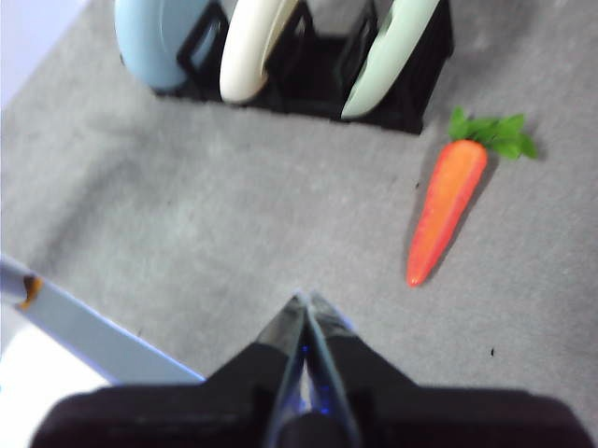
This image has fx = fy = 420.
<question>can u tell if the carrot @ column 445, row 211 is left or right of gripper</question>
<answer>right</answer>
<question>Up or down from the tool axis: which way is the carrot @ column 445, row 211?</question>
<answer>down</answer>
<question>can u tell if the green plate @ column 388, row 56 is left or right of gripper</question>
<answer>right</answer>
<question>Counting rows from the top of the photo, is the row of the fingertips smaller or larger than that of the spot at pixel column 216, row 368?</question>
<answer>smaller</answer>
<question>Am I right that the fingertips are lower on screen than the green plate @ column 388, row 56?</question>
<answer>yes</answer>
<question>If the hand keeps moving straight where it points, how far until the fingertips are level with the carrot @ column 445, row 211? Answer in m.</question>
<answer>0.229 m</answer>
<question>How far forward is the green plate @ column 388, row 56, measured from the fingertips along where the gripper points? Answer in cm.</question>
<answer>24.2 cm</answer>
